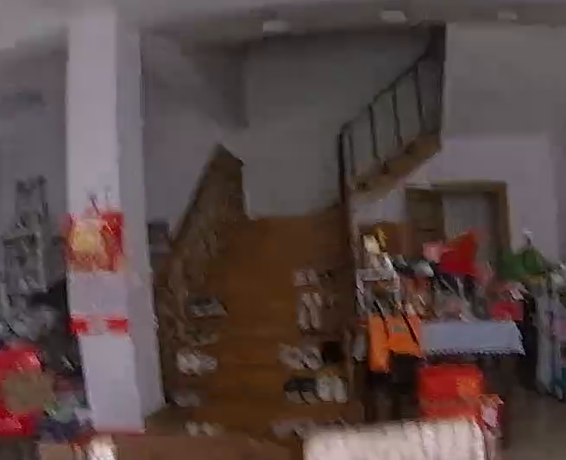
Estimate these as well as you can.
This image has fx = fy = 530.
camera depth of point (x=430, y=351) (m): 2.96
camera-nearest of point (x=263, y=20) and point (x=468, y=331): point (x=468, y=331)
point (x=108, y=329) distance to camera (m): 2.75
estimated depth of point (x=493, y=154) (m): 4.87
distance from point (x=108, y=329) to point (x=430, y=351) (m): 1.84
Euclidean distance point (x=302, y=178) to point (x=493, y=154) (m): 1.90
